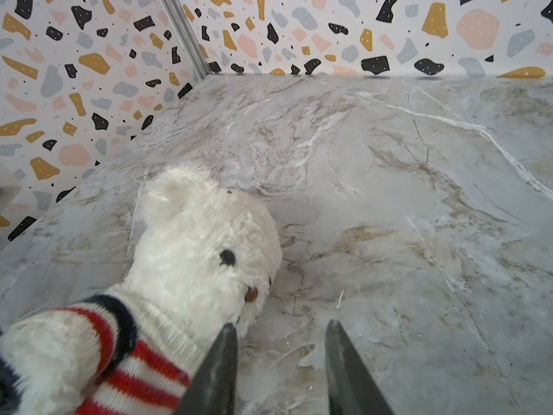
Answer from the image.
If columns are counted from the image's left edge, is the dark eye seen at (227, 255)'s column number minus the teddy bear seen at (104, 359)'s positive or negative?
positive
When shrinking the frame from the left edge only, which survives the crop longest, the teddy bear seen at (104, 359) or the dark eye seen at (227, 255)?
the dark eye
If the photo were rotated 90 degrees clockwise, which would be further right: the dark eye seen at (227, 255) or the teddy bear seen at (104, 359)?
the dark eye
